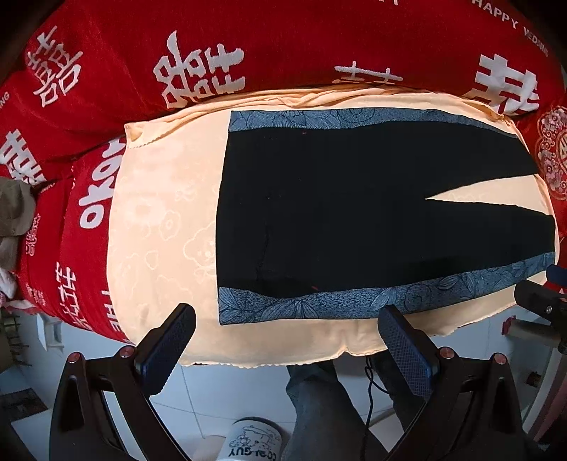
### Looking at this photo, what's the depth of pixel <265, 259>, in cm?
30 cm.

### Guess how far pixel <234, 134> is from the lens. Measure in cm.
35 cm.

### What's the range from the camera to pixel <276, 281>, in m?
0.29 m.

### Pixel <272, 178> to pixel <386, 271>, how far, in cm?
22 cm.

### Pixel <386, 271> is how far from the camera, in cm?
29 cm.

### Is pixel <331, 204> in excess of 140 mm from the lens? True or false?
True.

